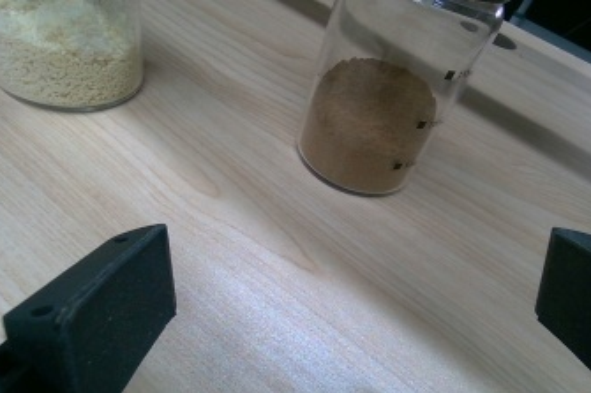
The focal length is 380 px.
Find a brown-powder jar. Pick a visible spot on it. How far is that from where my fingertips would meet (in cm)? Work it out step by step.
Where the fingertips would meet: pixel (350, 240), depth ≈ 11.2 cm
Brown-powder jar: pixel (378, 113), depth ≈ 14.3 cm
Ahead = object depth - fingertip depth = 14.3 - 11.2 = 3.1 cm
Right of the fingertips ≈ 1.3 cm
Down from the fingertips ≈ -4.5 cm
Distance = sqrt(ahead^2 + right^2 + down^2) = sqrt(3.1^2 + 1.3^2 + (-4.5)^2) = 5.6 cm
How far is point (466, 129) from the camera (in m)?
0.242
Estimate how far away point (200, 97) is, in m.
0.189
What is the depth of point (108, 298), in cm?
6.4
